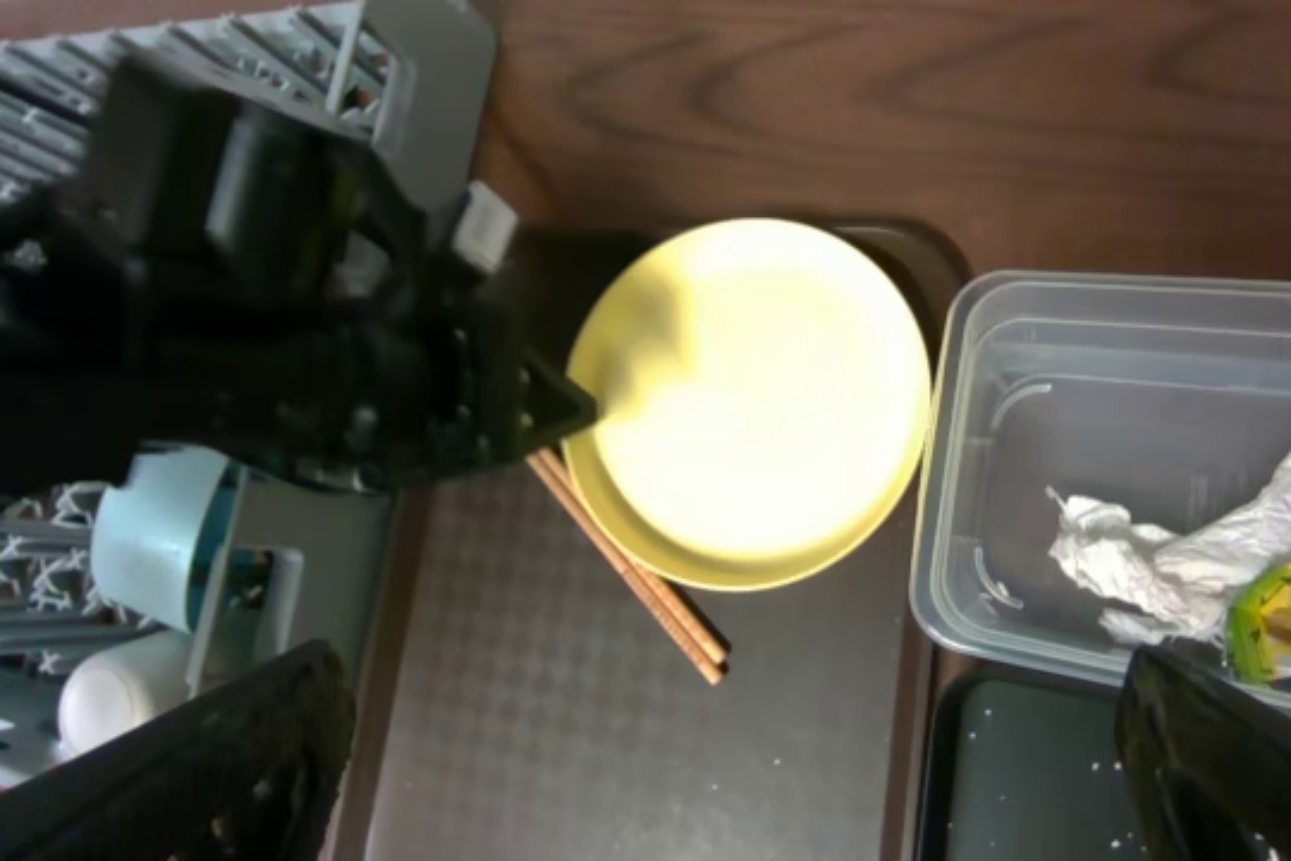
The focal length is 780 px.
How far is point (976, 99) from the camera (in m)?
0.394
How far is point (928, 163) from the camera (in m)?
0.395
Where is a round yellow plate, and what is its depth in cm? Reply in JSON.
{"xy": [749, 357], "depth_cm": 40.3}
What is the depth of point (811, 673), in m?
0.360
